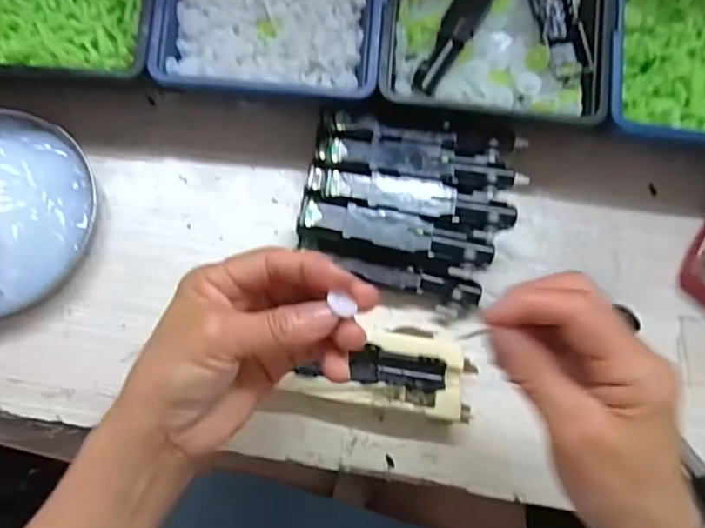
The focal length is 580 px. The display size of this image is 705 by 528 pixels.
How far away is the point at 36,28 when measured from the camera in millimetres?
355

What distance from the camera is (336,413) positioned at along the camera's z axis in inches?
14.09

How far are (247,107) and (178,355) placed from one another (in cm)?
23.0

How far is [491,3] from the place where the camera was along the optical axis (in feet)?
1.285

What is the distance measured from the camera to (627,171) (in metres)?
0.437

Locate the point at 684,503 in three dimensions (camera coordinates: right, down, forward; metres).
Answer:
(0.127, 0.093, 0.244)

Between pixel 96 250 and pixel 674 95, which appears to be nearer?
pixel 96 250

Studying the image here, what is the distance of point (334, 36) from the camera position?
37.9cm

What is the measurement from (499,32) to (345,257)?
18.3 centimetres

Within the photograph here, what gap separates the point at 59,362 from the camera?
343 millimetres

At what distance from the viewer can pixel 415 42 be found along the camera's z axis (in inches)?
15.67

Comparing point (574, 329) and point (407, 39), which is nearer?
point (574, 329)

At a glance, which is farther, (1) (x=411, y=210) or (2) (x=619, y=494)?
(1) (x=411, y=210)

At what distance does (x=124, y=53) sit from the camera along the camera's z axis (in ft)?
1.185

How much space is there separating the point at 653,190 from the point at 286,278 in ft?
0.992

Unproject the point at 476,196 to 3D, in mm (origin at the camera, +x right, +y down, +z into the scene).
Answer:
(77, -44, 383)

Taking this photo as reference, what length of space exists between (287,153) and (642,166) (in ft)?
0.823

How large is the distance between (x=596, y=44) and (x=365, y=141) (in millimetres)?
160

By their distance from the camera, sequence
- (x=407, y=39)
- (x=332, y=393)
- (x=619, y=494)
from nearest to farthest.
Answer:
(x=619, y=494) → (x=332, y=393) → (x=407, y=39)

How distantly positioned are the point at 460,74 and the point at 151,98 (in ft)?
0.710

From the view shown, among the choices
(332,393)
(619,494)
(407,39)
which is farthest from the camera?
(407,39)

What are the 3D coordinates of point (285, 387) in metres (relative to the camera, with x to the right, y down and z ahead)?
(-0.042, 0.075, 0.349)

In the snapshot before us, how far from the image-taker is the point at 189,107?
408 mm
